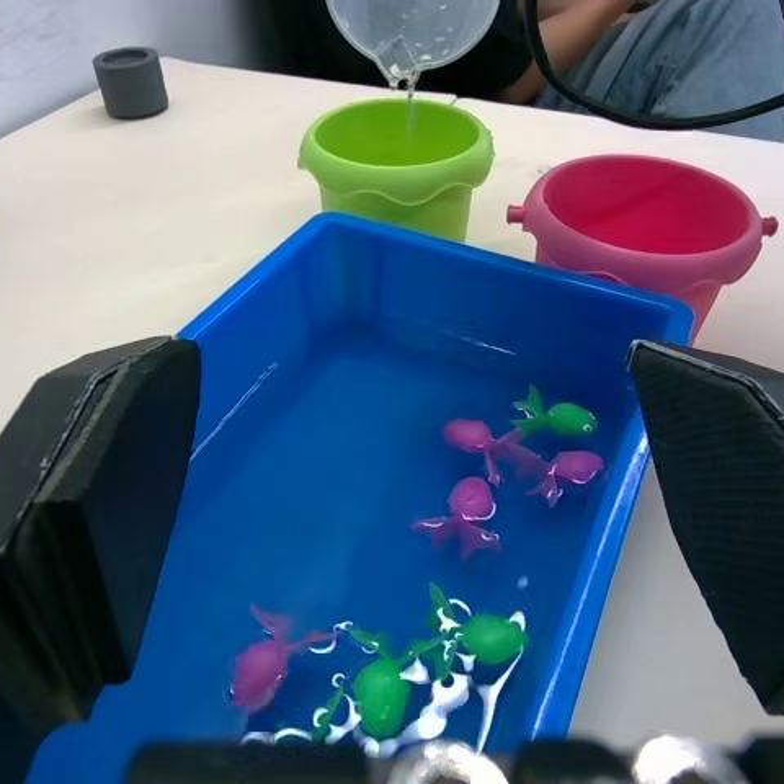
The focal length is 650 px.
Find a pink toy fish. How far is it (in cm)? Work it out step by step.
Position in the image: (260, 668)
Opposite edges: (265, 706), (292, 622)
Apparent span = √((292 − 265)² + (706 − 622)²) = 88 px
True span ≈ 3.2 cm
Depth = focal length × true span ÷ apparent span = 650 × 3.2 ÷ 88 = 23.6 cm
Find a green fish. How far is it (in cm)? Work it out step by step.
Position in the image: (565, 417)
Opposite edges: (514, 404), (585, 435)
Apparent span = √((585 − 514)² + (435 − 404)²) = 77 px
True span ≈ 3.8 cm
Depth = focal length × true span ÷ apparent span = 650 × 3.8 ÷ 77 = 32.1 cm
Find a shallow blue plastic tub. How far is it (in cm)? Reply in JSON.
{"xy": [373, 334], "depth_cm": 37.7}
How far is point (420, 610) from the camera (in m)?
0.247
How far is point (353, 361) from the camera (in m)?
0.361
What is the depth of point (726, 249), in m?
0.305
